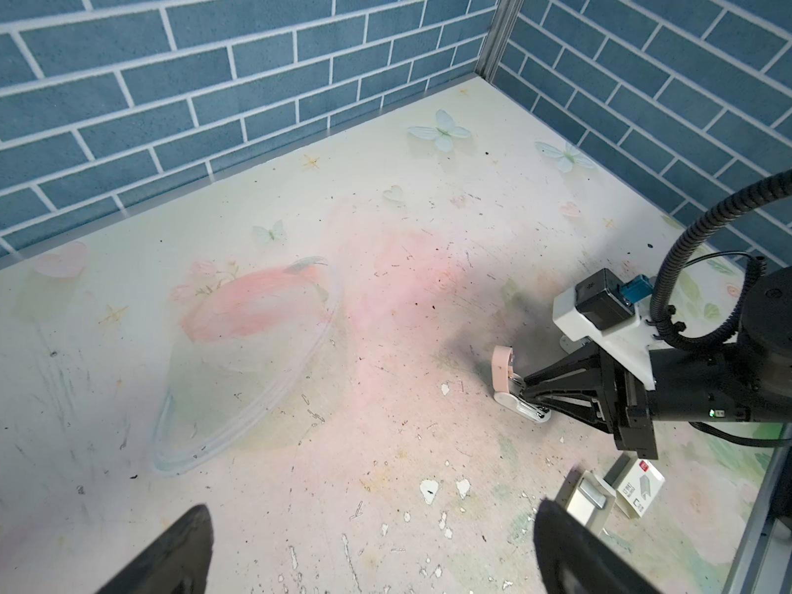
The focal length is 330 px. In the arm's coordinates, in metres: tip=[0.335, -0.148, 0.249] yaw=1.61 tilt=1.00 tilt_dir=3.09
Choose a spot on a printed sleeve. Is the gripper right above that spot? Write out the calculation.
Printed sleeve: pixel (639, 486)
Where the gripper would land: (330, 530)
Offset right in the picture ≈ 0.313 m
Offset up in the picture ≈ 0.034 m
Picture right, in the arm's axes = (cos(yaw), sin(yaw)) = (cos(1.61), sin(1.61)) = (-0.039, 0.999)
Picture up, in the arm's axes = (-sin(yaw), cos(yaw)) = (-0.999, -0.039)
Move = offset right × picture right + offset up × picture up = 0.313 × (-0.039, 0.999) + 0.034 × (-0.999, -0.039) = (-0.046, 0.311) m
Target = tip + move = (0.335, -0.148) + (-0.046, 0.311) = (0.289, 0.163) m
Length of the move = √((-0.046)² + 0.311²) = 0.314 m
Lined up (within 0.02 m)? 0.314 ≥ 0.02, so no
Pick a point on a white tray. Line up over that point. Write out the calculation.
White tray: pixel (585, 501)
Where the gripper would land: (330, 530)
Offset right in the picture ≈ 0.257 m
Offset up in the picture ≈ 0.022 m
Picture right, in the arm's axes = (cos(yaw), sin(yaw)) = (cos(1.61), sin(1.61)) = (-0.039, 0.999)
Picture up, in the arm's axes = (-sin(yaw), cos(yaw)) = (-0.999, -0.039)
Move = offset right × picture right + offset up × picture up = 0.257 × (-0.039, 0.999) + 0.022 × (-0.999, -0.039) = (-0.032, 0.256) m
Target = tip + move = (0.335, -0.148) + (-0.032, 0.256) = (0.303, 0.108) m
Length of the move = √((-0.032)² + 0.256²) = 0.258 m
Lined up before moving (within 0.02 m)? 0.258 ≥ 0.02, so no
